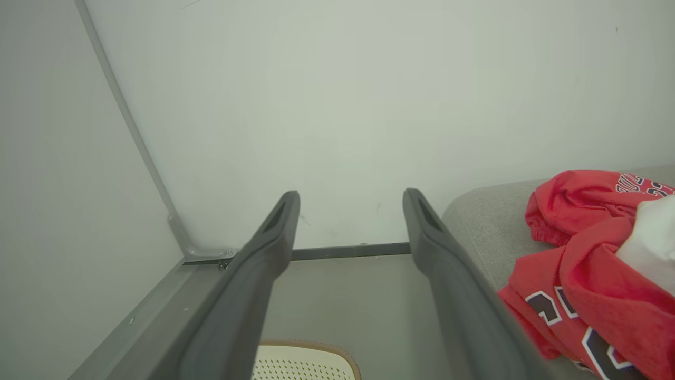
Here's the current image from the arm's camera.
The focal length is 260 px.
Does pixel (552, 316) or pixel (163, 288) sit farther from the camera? pixel (163, 288)
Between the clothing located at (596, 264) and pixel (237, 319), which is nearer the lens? pixel (237, 319)
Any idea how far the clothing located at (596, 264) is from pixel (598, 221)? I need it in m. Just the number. 0.087
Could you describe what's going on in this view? Two dark gripper fingers reach forward over a mostly empty, plain surface with pale walls behind and to the left. A heap of crumpled fabric with printed numbers lies on a rounded, padded-looking shape at the right. At the bottom, part of a rounded object dotted with small holes is peeking into view.
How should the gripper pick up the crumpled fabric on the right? Pinch a loose fold gently and lift slowly so the fabric doesn't snag or drag anything along with it.
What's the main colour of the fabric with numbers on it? Bright red
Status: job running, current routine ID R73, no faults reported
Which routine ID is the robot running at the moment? The current routine ID is R73.
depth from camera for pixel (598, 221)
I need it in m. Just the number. 0.270
